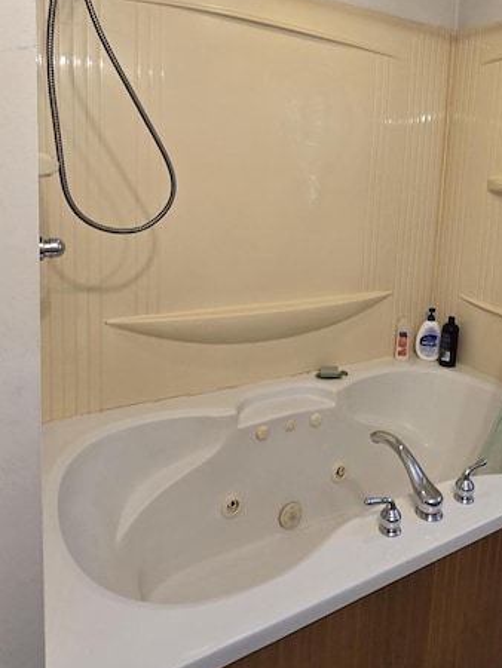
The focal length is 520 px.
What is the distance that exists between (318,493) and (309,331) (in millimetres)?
552

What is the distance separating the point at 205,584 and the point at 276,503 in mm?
306

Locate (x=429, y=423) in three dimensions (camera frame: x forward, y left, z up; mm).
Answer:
(2022, -709, -334)

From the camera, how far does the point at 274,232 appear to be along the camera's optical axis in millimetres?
1760

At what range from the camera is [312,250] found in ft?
6.06

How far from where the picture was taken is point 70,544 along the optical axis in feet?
4.13

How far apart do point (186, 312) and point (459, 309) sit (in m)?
1.12

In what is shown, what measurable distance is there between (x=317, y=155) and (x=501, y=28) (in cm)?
86

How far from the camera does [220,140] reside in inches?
62.5

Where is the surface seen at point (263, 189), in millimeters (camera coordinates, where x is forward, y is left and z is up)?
(1695, -48, 500)

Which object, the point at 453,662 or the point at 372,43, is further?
the point at 372,43

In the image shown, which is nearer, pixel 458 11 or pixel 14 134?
pixel 14 134

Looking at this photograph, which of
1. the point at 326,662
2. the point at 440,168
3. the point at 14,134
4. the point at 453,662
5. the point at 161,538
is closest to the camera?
the point at 14,134

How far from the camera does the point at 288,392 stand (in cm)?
185

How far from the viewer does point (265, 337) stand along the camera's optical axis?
1.86 m

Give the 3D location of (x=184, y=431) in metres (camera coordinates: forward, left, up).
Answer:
(1.68, 0.18, -0.27)

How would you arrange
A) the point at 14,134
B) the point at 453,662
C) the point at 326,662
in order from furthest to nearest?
the point at 453,662
the point at 326,662
the point at 14,134

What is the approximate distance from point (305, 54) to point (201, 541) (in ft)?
5.19

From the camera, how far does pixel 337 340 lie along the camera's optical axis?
2.01 meters

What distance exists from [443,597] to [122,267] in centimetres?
119

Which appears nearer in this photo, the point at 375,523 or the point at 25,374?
the point at 25,374

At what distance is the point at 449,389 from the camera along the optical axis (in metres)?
1.99

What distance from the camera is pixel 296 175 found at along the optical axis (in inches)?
68.0
